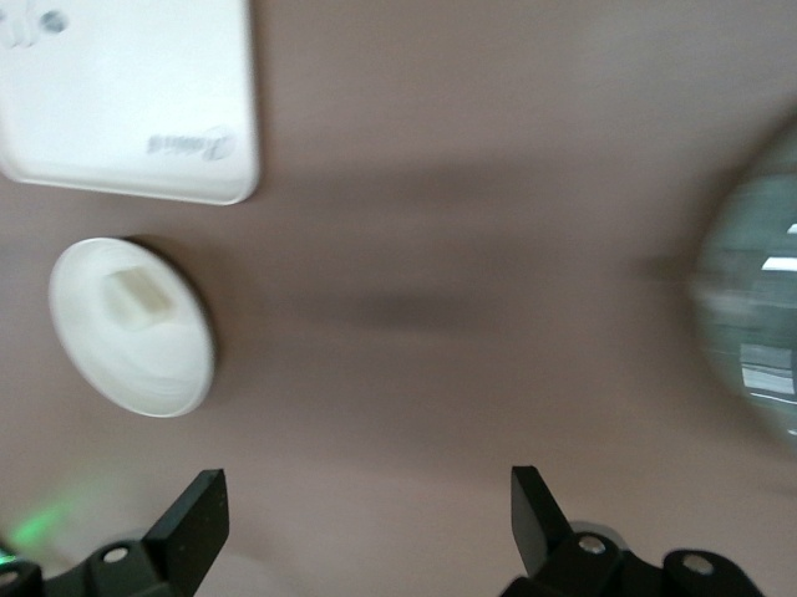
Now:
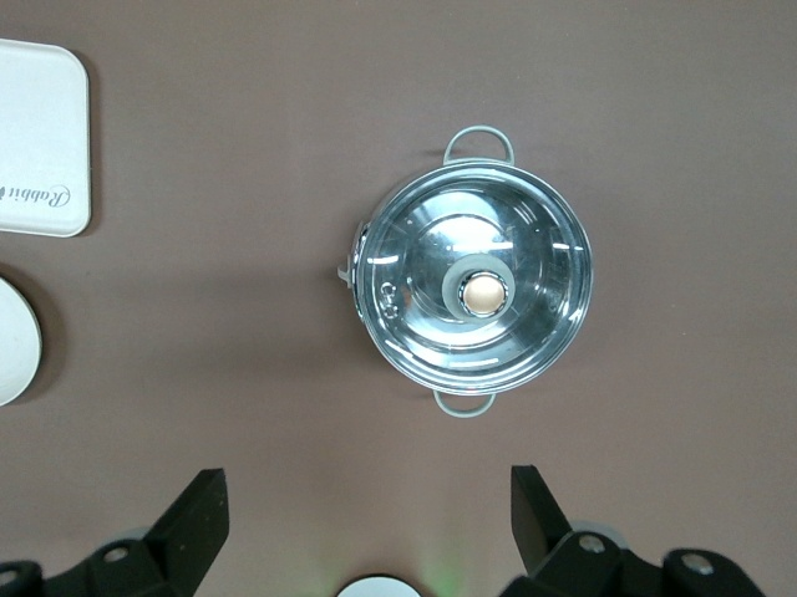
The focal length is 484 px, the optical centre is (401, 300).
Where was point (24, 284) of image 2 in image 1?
[189, 267]
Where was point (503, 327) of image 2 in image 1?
out of view
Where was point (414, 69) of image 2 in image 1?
out of view
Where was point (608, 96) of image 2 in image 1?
out of view
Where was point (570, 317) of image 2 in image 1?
out of view
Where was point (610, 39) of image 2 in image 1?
out of view
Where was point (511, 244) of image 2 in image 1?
out of view
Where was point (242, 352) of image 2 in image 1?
[472, 384]
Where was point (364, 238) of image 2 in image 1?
out of view
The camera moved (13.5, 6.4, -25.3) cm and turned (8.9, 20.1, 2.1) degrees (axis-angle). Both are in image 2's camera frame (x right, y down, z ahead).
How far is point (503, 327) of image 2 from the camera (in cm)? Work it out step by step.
In image 1: out of view, so can't triangulate
Estimated depth ~ 57.9 cm
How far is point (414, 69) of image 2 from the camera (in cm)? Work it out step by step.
In image 1: out of view, so can't triangulate
Estimated depth ~ 57.3 cm
